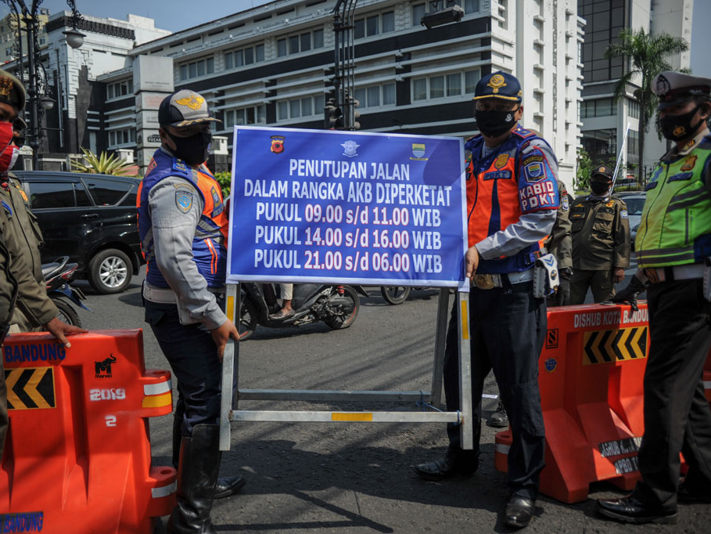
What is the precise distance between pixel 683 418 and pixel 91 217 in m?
9.42

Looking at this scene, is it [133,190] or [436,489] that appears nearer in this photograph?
[436,489]

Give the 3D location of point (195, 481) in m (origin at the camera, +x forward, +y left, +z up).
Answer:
(2.92, 0.77, -1.03)

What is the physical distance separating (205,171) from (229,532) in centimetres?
184

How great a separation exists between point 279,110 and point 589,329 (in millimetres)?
59060

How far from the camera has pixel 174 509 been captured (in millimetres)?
2966

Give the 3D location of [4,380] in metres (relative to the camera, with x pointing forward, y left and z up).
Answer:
(2.63, 1.54, -0.49)

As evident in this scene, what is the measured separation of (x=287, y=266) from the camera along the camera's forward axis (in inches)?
119

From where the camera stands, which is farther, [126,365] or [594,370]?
[594,370]

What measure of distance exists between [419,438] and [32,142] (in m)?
19.0

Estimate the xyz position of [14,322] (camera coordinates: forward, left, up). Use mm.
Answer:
(4551, 2576, -417)

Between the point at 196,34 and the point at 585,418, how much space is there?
71102 millimetres

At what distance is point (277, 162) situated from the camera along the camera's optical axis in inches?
122

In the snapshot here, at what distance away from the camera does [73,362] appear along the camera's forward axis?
9.47ft

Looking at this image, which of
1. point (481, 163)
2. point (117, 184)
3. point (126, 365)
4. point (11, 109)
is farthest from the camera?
point (117, 184)

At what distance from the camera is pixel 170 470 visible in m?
3.08

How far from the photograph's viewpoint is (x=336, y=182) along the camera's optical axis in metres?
3.15

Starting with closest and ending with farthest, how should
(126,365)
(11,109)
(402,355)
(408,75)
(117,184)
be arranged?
(11,109), (126,365), (402,355), (117,184), (408,75)

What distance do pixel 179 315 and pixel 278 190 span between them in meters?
0.79

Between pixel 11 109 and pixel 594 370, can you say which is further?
pixel 594 370

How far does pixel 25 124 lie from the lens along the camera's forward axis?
9.71ft

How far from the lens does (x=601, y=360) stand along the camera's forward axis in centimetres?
375

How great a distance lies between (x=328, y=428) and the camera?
4547mm
